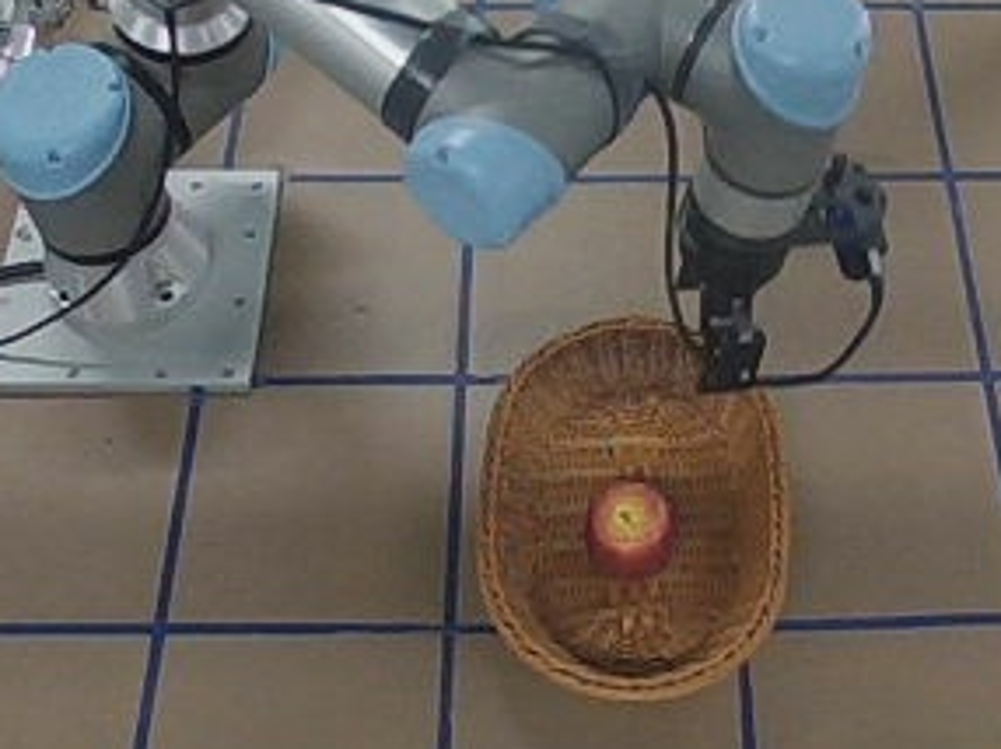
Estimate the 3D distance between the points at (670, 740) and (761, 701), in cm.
7.9
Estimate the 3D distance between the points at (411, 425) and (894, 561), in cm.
43.8
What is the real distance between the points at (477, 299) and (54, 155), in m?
0.39
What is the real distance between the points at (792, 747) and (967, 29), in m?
0.83
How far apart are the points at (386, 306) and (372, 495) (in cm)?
20.1
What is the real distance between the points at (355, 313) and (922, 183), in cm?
57.8
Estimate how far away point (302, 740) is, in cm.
102.0
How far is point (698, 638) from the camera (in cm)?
104.2
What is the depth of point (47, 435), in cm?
115.5
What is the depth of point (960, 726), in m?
1.02
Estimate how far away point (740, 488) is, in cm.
109.4
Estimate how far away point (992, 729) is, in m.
1.02
